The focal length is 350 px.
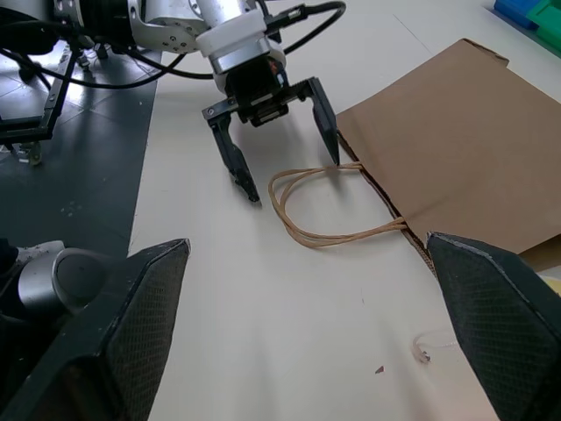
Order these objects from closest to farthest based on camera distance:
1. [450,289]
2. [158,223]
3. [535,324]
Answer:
[535,324]
[450,289]
[158,223]

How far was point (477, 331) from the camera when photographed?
0.256 feet

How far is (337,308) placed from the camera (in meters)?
0.242

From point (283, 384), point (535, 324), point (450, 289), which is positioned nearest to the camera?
point (535, 324)

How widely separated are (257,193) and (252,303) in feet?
0.291

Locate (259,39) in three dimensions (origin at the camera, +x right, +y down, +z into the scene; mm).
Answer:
(-11, -115, 235)

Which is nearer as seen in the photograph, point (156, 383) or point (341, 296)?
point (156, 383)

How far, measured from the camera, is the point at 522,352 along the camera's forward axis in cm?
6.3

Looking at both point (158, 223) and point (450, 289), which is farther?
point (158, 223)

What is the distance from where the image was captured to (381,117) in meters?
0.336

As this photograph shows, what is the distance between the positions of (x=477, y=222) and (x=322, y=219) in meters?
0.118

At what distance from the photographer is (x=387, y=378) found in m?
0.213

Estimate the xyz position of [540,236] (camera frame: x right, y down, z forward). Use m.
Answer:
(0.182, 0.019, 0.234)

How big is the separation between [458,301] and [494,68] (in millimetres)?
304

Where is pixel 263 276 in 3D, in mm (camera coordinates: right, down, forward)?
(-9, 50, 257)

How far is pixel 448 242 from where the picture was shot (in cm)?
9.2

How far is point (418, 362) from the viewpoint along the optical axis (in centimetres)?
21.9

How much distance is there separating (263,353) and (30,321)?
25.4 cm

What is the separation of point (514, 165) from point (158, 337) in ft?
0.948

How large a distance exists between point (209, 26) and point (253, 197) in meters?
0.140

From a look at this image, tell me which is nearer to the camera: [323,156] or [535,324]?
[535,324]

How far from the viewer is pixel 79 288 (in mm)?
368

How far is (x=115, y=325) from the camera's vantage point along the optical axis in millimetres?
60
